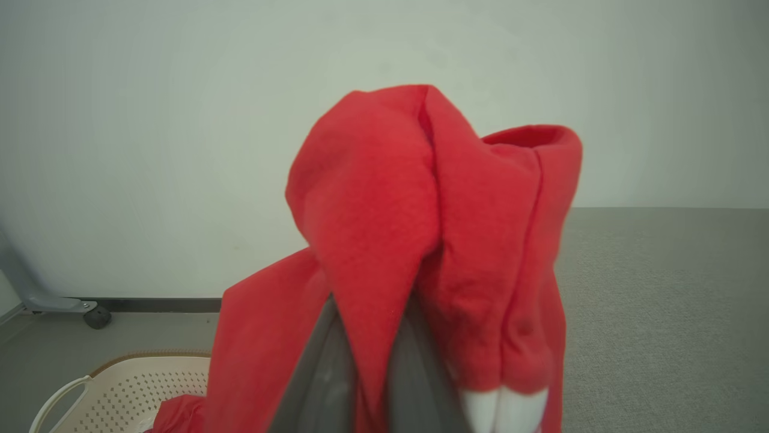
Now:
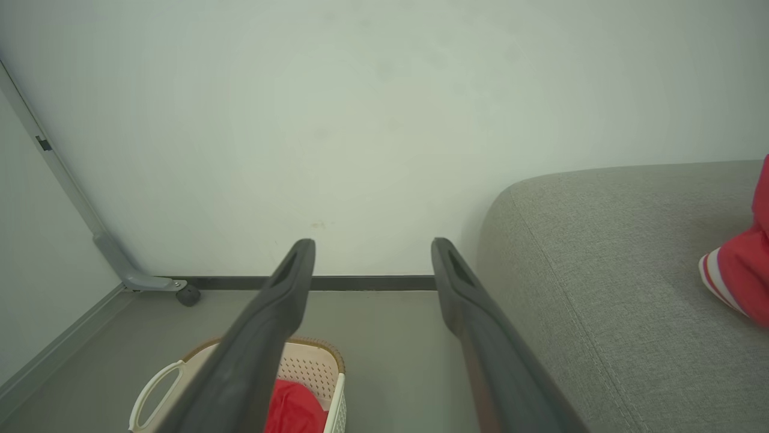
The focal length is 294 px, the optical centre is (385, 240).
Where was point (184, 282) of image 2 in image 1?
[93, 304]
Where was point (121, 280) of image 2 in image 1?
[21, 300]
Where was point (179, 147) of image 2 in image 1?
[102, 168]
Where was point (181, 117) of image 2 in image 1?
[107, 141]
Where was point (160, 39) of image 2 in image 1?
[93, 71]
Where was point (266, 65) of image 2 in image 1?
[196, 105]
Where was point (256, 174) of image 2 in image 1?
[180, 199]
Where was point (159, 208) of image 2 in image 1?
[73, 226]
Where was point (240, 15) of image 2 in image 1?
[175, 62]
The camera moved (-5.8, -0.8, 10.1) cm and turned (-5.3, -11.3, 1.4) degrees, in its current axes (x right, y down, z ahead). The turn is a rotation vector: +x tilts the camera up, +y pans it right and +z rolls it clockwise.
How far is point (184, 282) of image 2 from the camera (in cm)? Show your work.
In image 1: (93, 304)
Lens distortion: too large to triangulate
Depth ≈ 82.9 cm
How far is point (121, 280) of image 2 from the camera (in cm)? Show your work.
In image 1: (21, 300)
Lens distortion: too large to triangulate
Depth ≈ 84.0 cm
